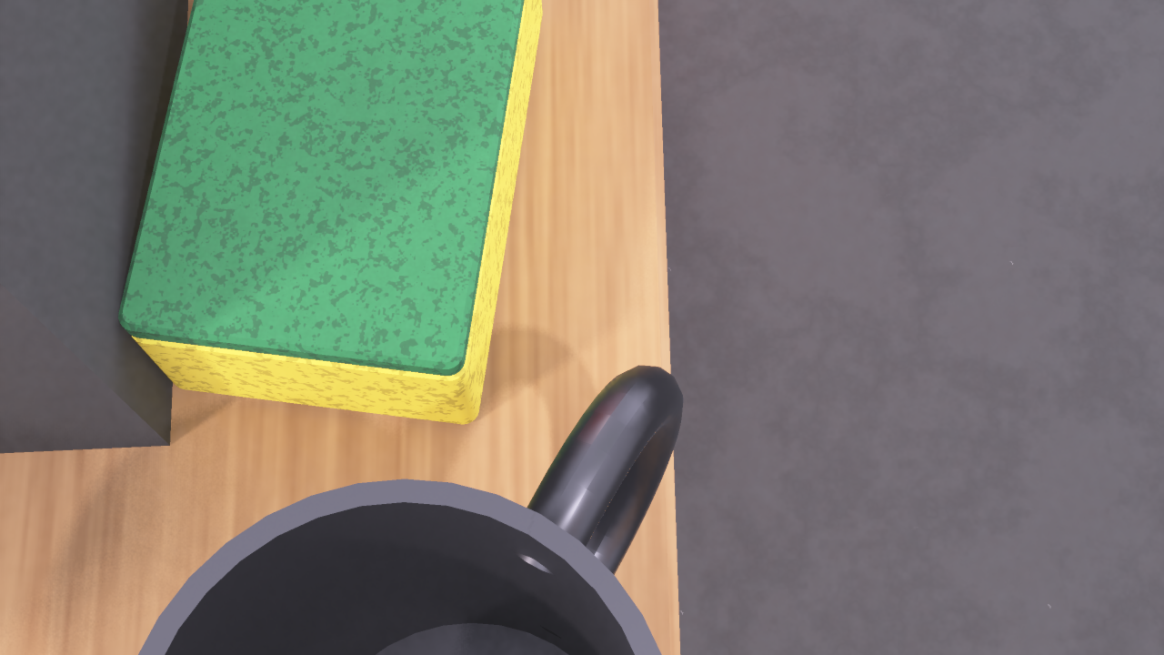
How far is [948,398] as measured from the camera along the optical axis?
3.720ft

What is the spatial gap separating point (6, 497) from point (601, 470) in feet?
0.50

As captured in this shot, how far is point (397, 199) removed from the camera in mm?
289

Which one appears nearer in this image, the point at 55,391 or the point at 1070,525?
the point at 55,391

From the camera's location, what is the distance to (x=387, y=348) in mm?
280

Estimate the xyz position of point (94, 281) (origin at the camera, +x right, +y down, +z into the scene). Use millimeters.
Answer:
(-84, -8, 271)

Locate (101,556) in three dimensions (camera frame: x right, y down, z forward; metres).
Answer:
(-0.094, 0.045, 0.309)

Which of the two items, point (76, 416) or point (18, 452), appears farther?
point (18, 452)

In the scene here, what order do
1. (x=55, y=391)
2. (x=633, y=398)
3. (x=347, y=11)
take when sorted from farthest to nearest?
(x=347, y=11)
(x=55, y=391)
(x=633, y=398)

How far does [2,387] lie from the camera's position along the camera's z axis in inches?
10.80

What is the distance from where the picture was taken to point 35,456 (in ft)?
1.03

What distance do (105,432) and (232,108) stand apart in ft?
0.22

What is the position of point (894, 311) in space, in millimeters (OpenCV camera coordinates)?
(229, -12, 1156)

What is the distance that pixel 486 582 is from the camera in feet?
0.83

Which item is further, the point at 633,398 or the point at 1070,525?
the point at 1070,525

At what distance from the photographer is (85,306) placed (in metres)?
0.27

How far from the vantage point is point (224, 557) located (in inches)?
7.77

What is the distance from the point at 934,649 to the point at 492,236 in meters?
0.85

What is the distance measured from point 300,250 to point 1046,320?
3.116ft

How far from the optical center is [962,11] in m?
1.24

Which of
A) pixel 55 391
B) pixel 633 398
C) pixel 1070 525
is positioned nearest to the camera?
pixel 633 398

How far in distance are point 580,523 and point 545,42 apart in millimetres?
157

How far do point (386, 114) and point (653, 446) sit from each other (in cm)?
8.5
